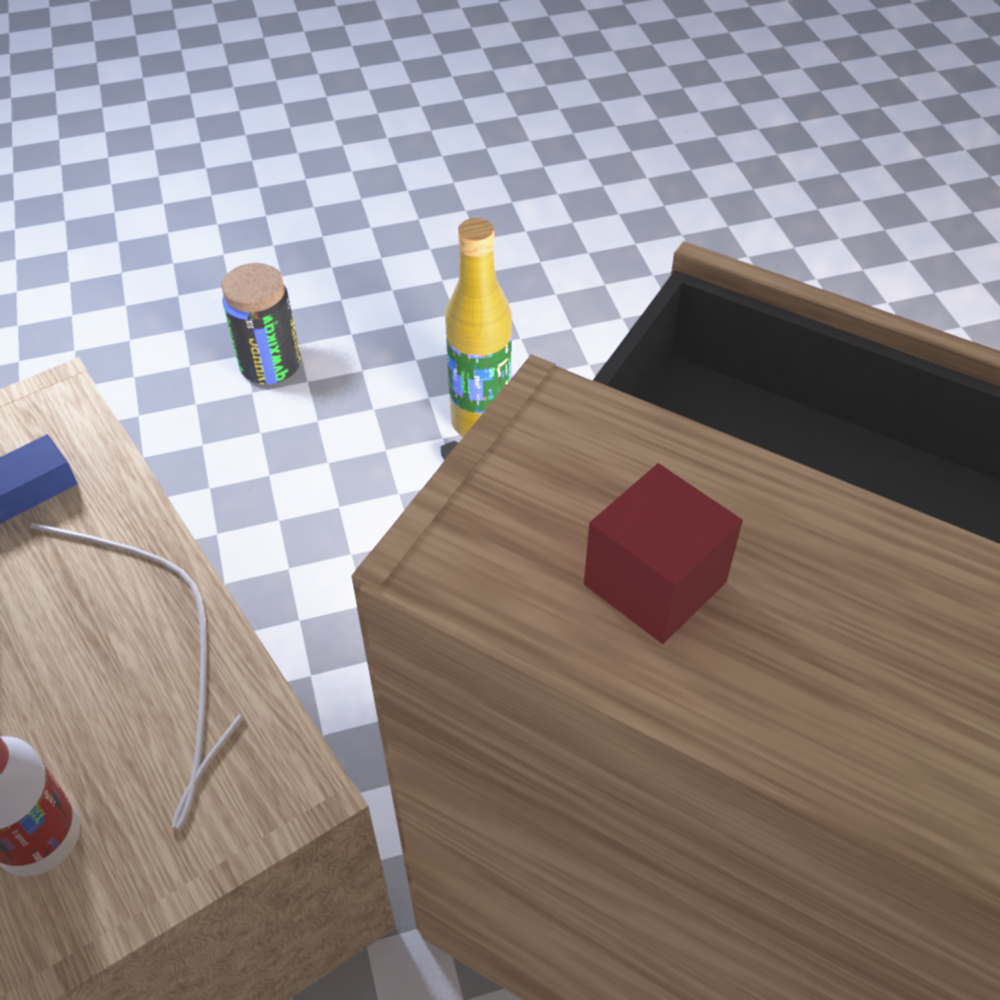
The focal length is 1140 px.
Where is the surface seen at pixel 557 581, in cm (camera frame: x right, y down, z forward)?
(2.4, 3.4, 47.4)

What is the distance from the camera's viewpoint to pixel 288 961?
74.2 cm

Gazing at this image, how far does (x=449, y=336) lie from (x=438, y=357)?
162 millimetres

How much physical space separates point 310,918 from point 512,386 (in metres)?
0.381

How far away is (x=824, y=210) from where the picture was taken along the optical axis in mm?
1334

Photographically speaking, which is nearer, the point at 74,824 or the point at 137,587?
the point at 74,824

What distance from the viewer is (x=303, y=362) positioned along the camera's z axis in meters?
1.181

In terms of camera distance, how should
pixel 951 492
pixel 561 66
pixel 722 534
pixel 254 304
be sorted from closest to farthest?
pixel 722 534
pixel 951 492
pixel 254 304
pixel 561 66

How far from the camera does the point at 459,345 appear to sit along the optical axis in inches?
40.11

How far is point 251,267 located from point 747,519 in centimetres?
73.8

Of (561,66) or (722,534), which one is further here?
(561,66)

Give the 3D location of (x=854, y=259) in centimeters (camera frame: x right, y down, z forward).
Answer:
(39.7, -26.9, 127.9)

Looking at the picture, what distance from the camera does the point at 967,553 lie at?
0.481m

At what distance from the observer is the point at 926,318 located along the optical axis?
1.217 metres

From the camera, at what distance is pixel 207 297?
124.5 centimetres

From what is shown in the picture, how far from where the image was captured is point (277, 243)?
1302 mm

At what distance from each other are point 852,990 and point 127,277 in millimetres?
1061
